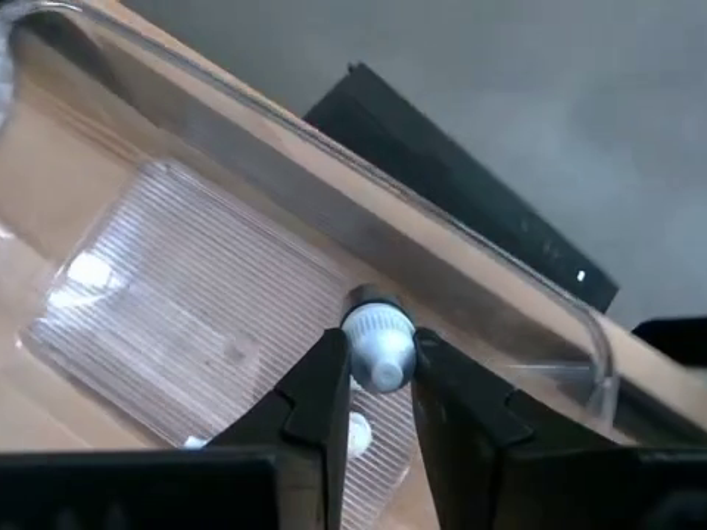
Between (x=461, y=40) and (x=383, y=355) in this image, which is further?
(x=461, y=40)

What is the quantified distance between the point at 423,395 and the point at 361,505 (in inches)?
6.53

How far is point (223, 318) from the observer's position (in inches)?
9.56

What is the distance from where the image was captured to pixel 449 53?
1180 millimetres

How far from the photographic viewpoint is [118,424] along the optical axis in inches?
9.16

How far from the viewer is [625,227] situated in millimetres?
1110

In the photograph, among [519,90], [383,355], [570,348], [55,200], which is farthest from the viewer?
[519,90]

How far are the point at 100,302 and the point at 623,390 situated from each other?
26.2 centimetres

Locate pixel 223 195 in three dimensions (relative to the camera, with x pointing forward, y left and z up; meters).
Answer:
(0.254, 0.070, 0.037)

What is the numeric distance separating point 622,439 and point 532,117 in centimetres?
105.7

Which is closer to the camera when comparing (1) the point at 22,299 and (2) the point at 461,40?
(1) the point at 22,299

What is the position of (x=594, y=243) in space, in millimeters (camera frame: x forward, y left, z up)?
(1100, -543, 48)

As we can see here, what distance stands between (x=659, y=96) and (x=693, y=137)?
12.5 centimetres

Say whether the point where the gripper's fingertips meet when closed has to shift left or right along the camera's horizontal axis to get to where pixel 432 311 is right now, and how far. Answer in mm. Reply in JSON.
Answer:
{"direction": "right", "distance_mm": 34}

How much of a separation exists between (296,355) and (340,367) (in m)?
0.161

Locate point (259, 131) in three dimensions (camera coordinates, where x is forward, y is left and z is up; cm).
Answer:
(24.6, 4.9, 6.9)

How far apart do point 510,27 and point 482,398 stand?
1331mm

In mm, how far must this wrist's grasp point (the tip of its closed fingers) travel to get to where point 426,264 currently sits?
133

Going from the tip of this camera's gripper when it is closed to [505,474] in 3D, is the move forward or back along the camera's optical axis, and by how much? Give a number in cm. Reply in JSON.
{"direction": "back", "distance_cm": 5.1}

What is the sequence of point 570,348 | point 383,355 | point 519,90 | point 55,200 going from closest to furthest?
point 383,355, point 570,348, point 55,200, point 519,90

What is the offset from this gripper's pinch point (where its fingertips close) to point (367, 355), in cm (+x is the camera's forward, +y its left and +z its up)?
(-1.0, 0.3, 0.0)

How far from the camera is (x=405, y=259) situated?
241mm

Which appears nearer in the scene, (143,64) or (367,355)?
(367,355)

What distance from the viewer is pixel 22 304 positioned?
0.794ft

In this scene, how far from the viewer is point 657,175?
1.136 metres

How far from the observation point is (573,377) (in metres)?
0.234

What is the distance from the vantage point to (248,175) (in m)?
0.253
